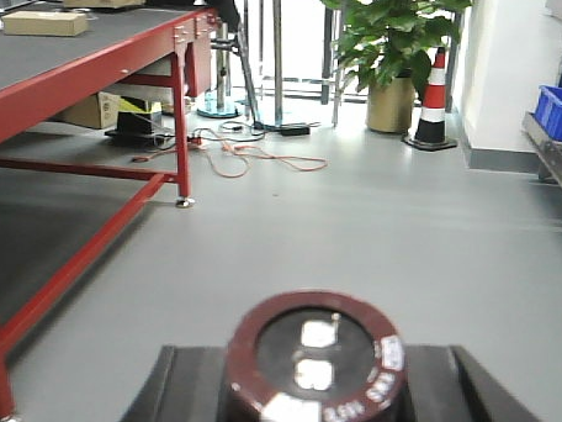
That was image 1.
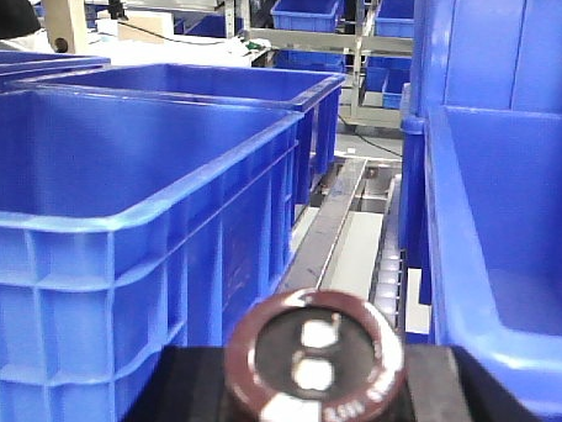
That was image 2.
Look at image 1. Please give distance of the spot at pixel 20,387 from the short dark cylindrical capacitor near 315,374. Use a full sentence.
The actual distance between the spot at pixel 20,387 and the short dark cylindrical capacitor near 315,374 is close to 1.77 meters.
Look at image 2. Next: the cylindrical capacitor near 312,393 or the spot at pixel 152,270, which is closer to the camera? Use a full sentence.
Between the cylindrical capacitor near 312,393 and the spot at pixel 152,270, the lens is nearest to the cylindrical capacitor near 312,393.
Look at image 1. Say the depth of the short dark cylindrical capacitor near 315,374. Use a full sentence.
Looking through the camera, the short dark cylindrical capacitor near 315,374 is about 0.09 meters away.
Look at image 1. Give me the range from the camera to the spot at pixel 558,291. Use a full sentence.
Judging by eye, the spot at pixel 558,291 is 2.06 meters from the camera.
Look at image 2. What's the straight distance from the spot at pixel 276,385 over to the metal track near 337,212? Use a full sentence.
A string stretched from the spot at pixel 276,385 to the metal track near 337,212 would measure 0.75 meters.
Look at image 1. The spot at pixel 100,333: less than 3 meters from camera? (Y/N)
Y.
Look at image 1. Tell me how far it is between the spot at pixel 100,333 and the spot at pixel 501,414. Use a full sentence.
The segment joining the spot at pixel 100,333 and the spot at pixel 501,414 has a length of 1.90 meters.
